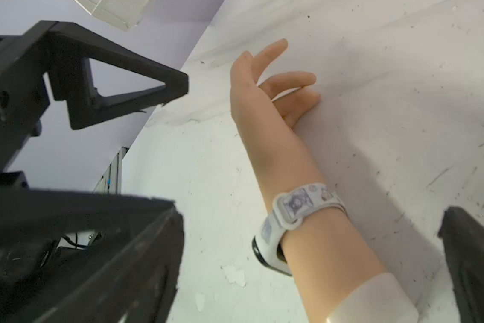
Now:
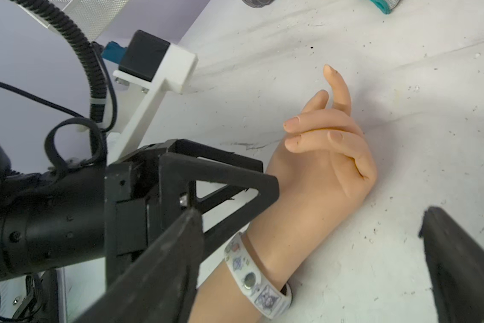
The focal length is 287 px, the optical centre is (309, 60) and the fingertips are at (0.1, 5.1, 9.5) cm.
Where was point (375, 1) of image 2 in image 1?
out of view
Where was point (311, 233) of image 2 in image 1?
[271, 183]
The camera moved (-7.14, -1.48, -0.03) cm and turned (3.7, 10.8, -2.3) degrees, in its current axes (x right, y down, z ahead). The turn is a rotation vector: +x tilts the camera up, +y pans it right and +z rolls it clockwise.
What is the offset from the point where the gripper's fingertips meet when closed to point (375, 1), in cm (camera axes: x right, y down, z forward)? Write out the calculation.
Match in image 1: out of view, so can't triangulate
Depth by eye ≈ 32.3 cm
Right of the camera ≈ 7.4 cm
Down from the camera ≈ -6.2 cm
From the fingertips = (right, down, depth) - fingertips = (7.4, -6.2, 32.3) - (0.1, 5.1, 9.5) = (7.3, -11.3, 22.8) cm
Between the fingers? no
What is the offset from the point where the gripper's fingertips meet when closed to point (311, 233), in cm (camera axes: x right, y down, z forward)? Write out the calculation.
Match in image 1: (271, 183)
Lens distortion: small
Without the rotation = (271, 183) rotated by (-3.7, -10.8, 2.3) degrees = (206, 209)
Disparity in x = 206 - 311 = -105 px
Pixels from centre = 206 - 309 = -103 px
Depth = (focal length × move right - pixels from centre × move ahead) / disparity = (287 × (-7.14) - (-103) × (-0.03)) / (-105) = (-2049.18 - 3.09) / (-105) = -2052.27 / (-105) = 19.5 cm
Right of the camera ≈ 0.2 cm
Down from the camera ≈ 11.0 cm
From the fingertips = (right, down, depth) - fingertips = (0.2, 11.0, 19.5) - (0.1, 5.1, 9.5) = (0.1, 5.9, 10.0) cm
Between the fingers? no
